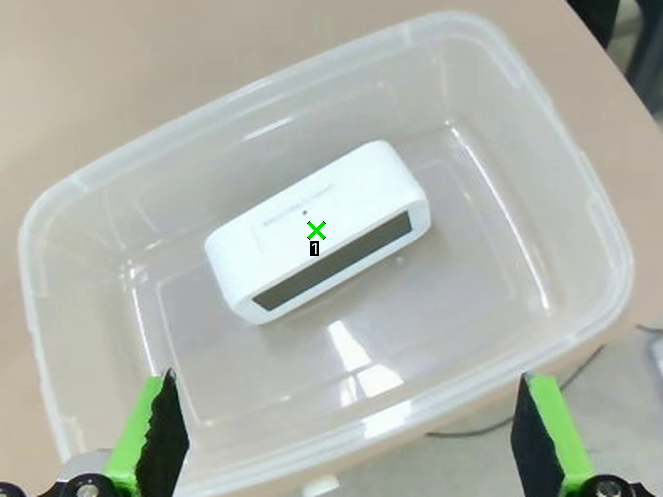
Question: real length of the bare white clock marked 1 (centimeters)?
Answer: 13.1 cm

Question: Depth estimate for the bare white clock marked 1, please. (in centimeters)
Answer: 35.2 cm

